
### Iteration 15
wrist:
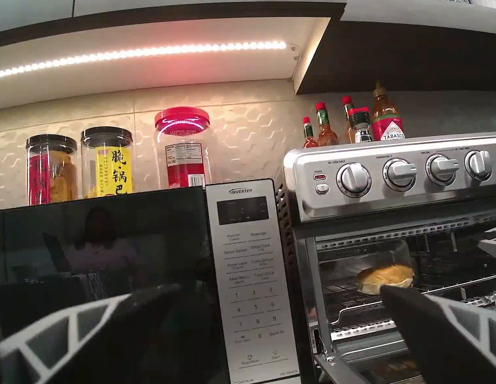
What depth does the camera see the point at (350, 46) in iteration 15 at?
65.2 centimetres

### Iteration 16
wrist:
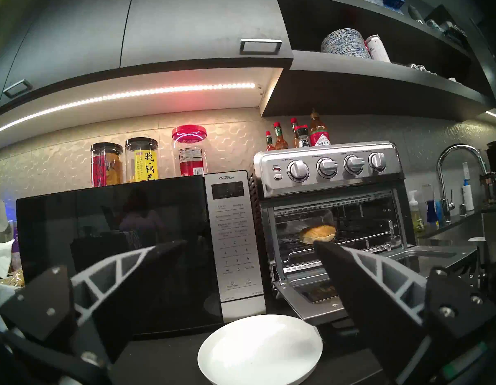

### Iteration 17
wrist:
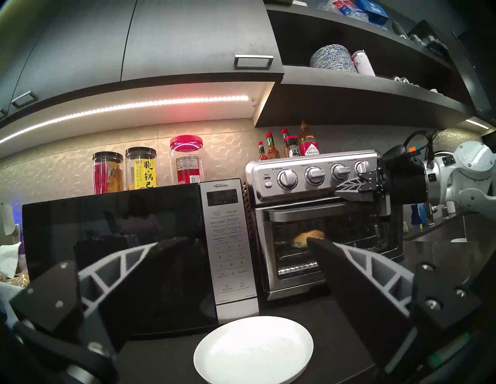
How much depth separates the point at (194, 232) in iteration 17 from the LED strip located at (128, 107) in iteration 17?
23.7 centimetres
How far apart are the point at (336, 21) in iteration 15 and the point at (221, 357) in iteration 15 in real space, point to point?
59.1 centimetres
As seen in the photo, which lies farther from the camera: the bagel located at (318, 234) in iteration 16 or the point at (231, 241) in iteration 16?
the bagel located at (318, 234) in iteration 16
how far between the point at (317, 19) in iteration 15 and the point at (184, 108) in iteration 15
32.3 centimetres
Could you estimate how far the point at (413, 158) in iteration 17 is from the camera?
27.0 centimetres
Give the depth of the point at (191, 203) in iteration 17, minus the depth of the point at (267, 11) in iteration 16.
-14.3 centimetres
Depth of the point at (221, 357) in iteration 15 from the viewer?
35.9 centimetres
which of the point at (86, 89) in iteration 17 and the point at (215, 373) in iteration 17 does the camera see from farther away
the point at (86, 89) in iteration 17
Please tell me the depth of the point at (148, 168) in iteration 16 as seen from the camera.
56.3 centimetres
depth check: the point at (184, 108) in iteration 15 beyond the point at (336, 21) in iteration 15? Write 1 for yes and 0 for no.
1
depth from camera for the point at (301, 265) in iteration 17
43.5 centimetres
